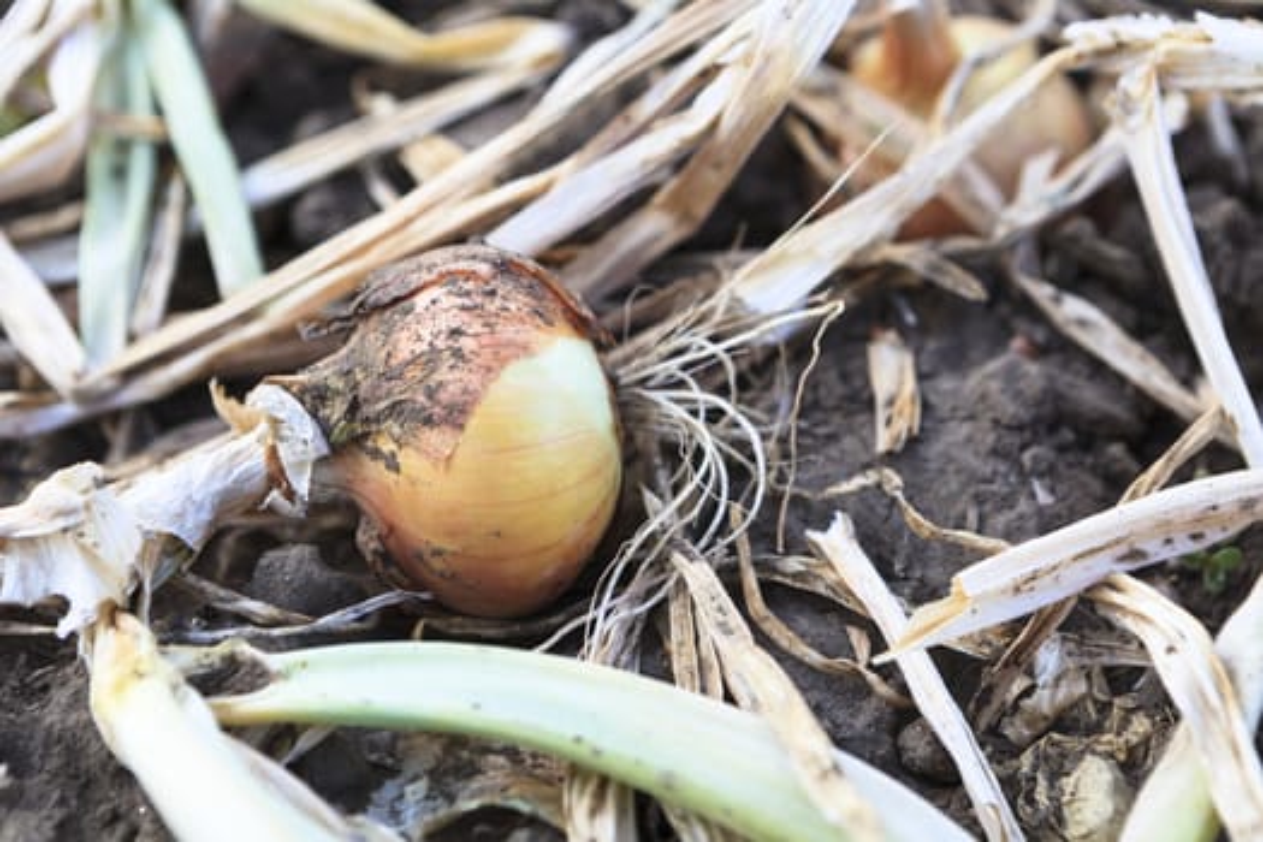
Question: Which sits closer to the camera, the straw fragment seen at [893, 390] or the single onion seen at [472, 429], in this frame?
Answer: the single onion

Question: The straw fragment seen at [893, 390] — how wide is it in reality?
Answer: approx. 0.009 m

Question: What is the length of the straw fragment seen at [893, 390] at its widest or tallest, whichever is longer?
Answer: approx. 0.026 m

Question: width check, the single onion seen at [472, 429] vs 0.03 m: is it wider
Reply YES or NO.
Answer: YES

